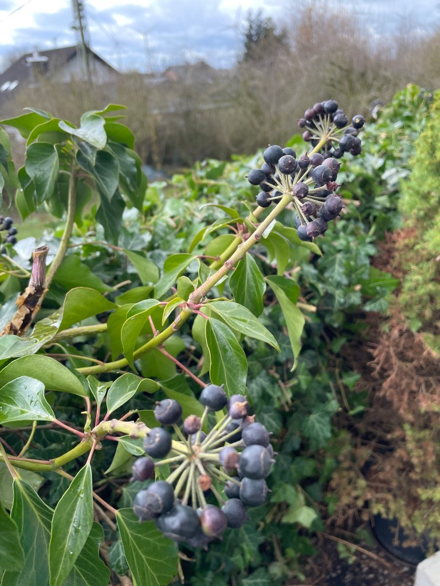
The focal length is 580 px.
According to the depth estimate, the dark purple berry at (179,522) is 14.3 cm from the camera.
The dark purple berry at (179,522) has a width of 0.9 cm.
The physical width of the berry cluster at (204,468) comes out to 4.2 cm.
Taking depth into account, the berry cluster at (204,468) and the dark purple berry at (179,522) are 1.5 cm apart.
